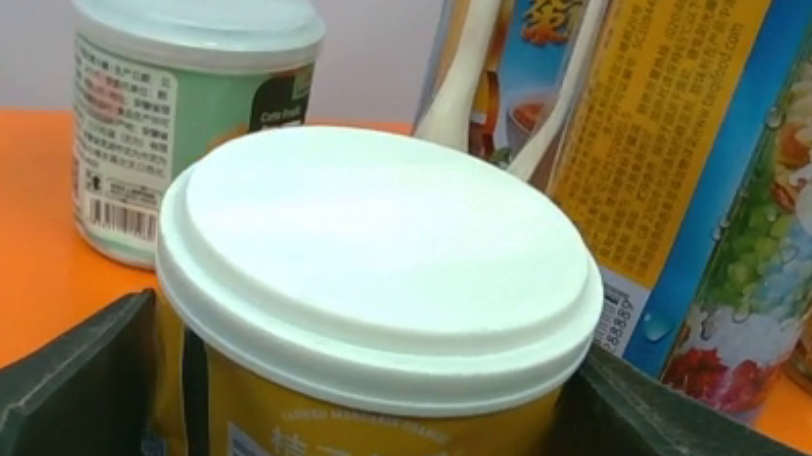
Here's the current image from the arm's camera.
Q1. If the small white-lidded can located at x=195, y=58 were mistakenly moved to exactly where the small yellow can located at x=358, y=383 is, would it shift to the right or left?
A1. right

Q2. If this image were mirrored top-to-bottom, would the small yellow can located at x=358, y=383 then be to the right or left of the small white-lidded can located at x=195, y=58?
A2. right

